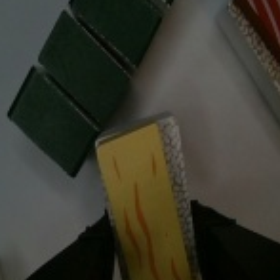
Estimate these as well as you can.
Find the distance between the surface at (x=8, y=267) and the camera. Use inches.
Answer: 6.5
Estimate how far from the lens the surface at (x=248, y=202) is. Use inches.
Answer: 6.2
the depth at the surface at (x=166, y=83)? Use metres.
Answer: 0.155
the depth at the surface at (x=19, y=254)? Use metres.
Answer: 0.164
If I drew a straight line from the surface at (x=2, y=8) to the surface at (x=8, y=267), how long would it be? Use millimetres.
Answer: 104
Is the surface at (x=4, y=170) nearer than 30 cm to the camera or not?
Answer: yes
